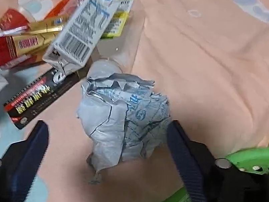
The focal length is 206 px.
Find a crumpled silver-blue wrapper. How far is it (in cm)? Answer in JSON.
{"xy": [123, 110], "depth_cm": 16.7}
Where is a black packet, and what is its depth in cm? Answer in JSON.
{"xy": [39, 97], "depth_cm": 25.8}
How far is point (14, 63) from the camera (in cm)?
31.4
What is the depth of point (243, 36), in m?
0.26
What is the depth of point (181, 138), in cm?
9.0
